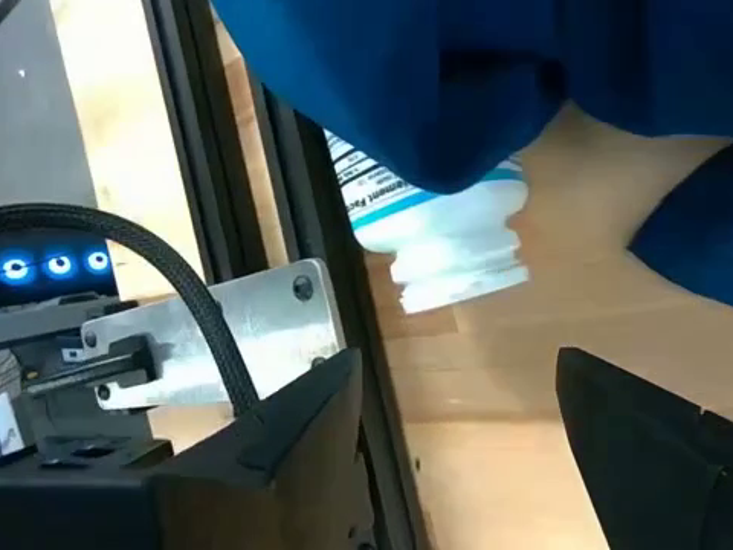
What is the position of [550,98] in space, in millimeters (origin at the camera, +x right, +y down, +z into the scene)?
(42, -40, 109)

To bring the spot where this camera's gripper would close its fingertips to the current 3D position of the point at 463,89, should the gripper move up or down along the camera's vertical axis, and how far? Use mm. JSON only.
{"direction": "up", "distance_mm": 59}

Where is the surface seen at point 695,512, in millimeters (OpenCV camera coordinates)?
(41, 30, 57)

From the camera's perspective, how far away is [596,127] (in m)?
0.13

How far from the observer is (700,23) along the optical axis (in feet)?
0.25

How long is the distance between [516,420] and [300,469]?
0.12 metres

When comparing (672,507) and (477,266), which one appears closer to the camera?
(672,507)

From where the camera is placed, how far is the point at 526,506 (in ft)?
0.55

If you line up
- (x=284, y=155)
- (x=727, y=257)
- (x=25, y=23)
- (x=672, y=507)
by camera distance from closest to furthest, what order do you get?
(x=672, y=507) < (x=727, y=257) < (x=284, y=155) < (x=25, y=23)

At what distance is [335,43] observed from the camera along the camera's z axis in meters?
0.07

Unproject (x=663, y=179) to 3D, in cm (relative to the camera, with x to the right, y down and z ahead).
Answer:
(8.0, -2.6, 12.6)

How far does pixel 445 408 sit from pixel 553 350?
0.05 m

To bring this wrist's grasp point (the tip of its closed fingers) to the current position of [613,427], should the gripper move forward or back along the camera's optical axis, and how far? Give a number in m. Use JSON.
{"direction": "back", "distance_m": 0.031}

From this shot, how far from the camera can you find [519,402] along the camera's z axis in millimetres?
163

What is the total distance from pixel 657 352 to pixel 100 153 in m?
0.31

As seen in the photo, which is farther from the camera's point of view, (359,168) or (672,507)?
(359,168)

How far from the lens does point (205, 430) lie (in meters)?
0.27

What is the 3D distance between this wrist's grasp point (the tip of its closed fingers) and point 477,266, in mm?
36

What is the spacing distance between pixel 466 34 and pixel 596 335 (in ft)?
0.31

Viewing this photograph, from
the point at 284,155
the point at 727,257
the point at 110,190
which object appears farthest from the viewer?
the point at 110,190

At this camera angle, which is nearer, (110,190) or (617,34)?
(617,34)

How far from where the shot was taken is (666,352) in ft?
0.43

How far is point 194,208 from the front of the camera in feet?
0.73

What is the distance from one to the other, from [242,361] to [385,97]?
10.3 centimetres

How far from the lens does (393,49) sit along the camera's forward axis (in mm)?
77

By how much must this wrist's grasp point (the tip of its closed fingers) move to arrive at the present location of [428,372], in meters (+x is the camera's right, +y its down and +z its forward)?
(0.002, 0.016, 0.076)

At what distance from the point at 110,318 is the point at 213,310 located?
0.14m
